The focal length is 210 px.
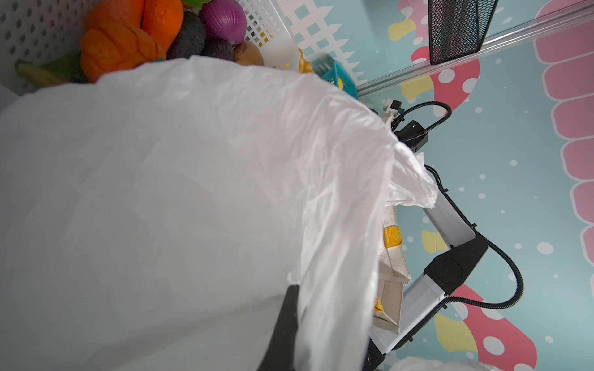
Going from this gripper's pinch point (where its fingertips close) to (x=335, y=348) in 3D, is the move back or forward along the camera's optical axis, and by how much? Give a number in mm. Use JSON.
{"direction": "back", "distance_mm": 23}

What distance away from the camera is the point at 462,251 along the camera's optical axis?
44.1 cm

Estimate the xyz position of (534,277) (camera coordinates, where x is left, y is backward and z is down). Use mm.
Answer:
(-649, -577, 258)

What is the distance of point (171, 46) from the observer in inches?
10.21

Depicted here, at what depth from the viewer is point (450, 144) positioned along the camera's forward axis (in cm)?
70.0

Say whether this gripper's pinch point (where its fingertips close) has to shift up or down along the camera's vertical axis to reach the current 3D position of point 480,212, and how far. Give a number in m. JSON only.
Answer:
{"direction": "down", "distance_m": 0.048}

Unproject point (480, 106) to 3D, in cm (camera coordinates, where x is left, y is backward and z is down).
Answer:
(-57.8, -66.6, -21.9)

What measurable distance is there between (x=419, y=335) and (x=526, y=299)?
0.318 metres

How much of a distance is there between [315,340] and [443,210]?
0.544 meters

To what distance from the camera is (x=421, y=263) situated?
71.7 centimetres

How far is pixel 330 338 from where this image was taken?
7.3 cm

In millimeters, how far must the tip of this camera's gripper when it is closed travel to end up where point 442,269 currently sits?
485

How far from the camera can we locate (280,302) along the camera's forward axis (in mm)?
150

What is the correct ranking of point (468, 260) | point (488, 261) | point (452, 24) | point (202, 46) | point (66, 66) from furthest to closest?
point (488, 261) → point (468, 260) → point (452, 24) → point (202, 46) → point (66, 66)

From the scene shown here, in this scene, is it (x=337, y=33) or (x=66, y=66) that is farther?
(x=337, y=33)

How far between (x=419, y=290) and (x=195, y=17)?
626mm

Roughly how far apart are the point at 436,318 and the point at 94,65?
0.956 m

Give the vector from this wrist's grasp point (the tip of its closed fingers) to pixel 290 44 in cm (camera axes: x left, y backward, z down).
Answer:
(2.0, -30.8, -29.5)

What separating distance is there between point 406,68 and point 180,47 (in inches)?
30.00

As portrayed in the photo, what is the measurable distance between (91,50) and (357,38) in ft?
2.018

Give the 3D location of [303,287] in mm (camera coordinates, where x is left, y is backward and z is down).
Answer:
(-1, -88, 43)

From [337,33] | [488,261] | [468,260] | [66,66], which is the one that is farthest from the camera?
[488,261]

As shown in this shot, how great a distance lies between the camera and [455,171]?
2.257ft

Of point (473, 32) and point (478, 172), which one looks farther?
point (478, 172)

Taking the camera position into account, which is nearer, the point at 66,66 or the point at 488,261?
the point at 66,66

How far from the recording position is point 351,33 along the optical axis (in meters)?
0.580

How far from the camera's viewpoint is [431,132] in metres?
0.730
